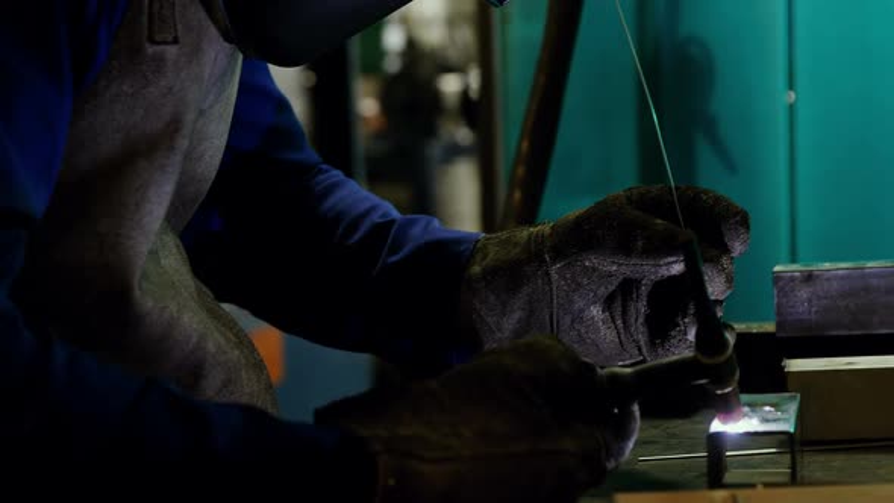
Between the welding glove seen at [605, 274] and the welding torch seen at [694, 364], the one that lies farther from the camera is the welding glove.
